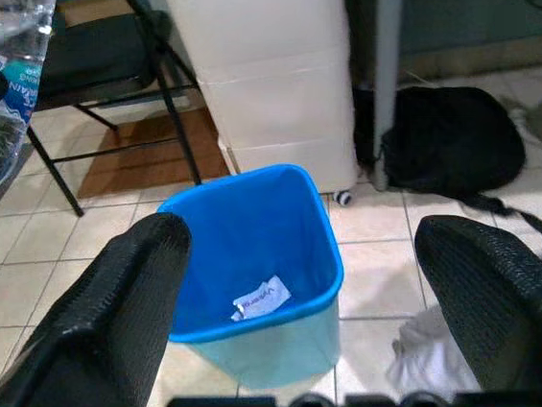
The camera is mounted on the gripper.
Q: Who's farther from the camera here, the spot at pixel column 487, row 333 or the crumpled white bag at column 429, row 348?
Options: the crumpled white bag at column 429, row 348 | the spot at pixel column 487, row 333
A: the crumpled white bag at column 429, row 348
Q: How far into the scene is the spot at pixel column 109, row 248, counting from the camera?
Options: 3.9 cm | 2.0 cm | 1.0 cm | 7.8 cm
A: 7.8 cm
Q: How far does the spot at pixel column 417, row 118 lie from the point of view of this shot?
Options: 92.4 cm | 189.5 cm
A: 92.4 cm
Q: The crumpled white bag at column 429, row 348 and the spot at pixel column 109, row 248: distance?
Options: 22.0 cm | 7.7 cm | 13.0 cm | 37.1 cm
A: 37.1 cm
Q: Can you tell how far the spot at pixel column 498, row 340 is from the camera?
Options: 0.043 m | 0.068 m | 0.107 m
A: 0.068 m
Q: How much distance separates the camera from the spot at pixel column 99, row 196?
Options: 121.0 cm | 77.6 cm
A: 121.0 cm
